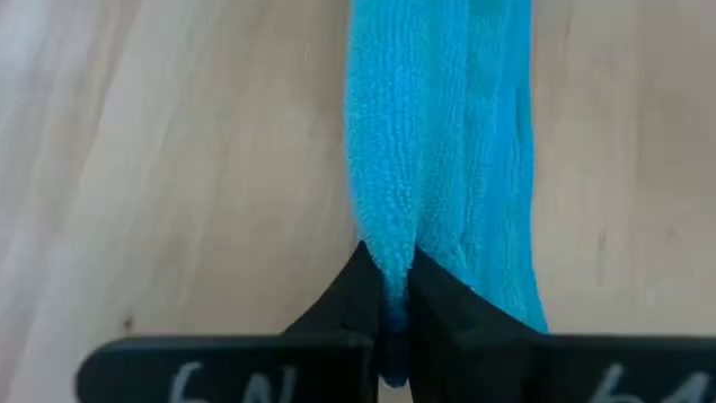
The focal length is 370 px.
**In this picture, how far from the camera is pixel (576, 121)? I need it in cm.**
12.2 centimetres

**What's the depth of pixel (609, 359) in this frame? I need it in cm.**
3.4 centimetres

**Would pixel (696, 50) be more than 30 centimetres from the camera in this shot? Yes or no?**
no

